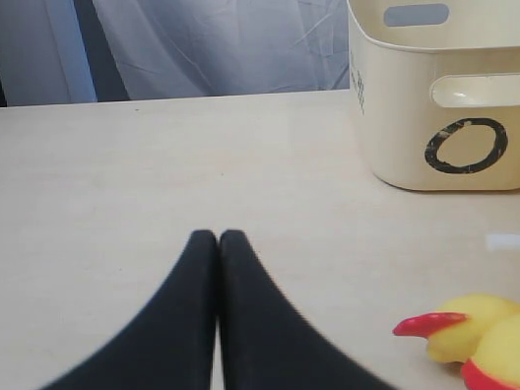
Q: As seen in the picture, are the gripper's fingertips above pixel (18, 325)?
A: Yes.
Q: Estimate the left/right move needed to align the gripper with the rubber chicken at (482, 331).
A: 14.2 cm right.
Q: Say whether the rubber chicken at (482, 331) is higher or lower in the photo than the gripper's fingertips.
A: Lower.
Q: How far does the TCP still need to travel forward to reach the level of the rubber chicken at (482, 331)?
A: Around 10.9 cm.
